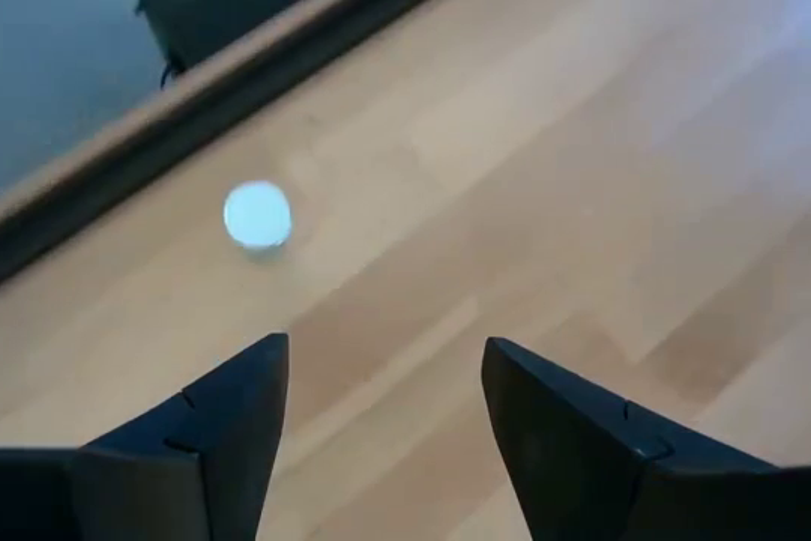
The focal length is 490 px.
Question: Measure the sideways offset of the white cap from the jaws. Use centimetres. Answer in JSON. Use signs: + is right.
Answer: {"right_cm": -4.6}

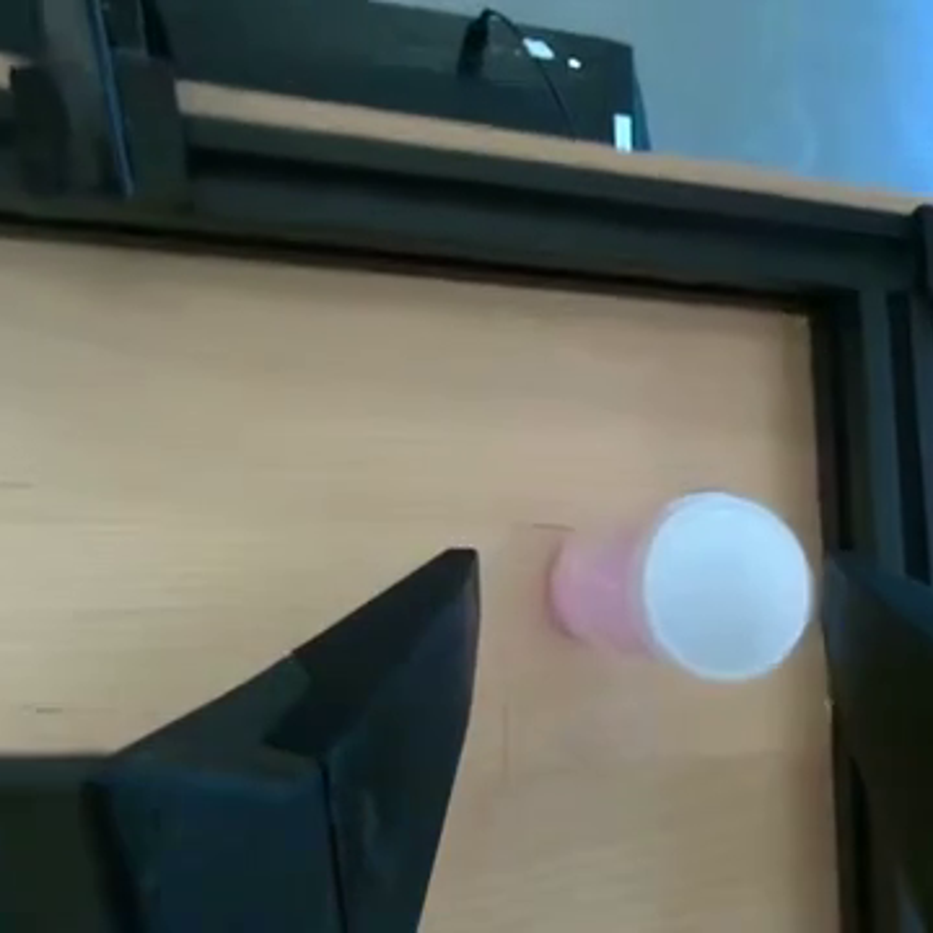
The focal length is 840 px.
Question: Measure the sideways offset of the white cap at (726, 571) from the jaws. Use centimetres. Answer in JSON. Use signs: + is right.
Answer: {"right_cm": 1.2}

